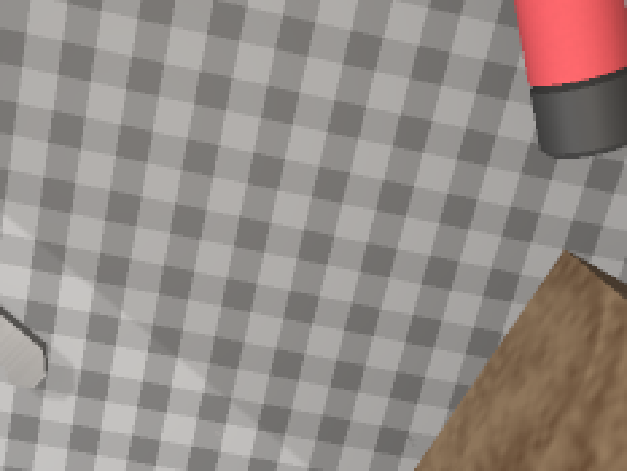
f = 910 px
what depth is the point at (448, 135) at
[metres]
around 0.132 metres
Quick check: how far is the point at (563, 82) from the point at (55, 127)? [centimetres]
around 6.9 centimetres
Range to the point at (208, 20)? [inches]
around 4.9 inches
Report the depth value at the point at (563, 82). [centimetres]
around 11.9 centimetres
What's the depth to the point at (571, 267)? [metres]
around 0.131 metres
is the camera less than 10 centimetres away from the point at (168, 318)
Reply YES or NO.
NO
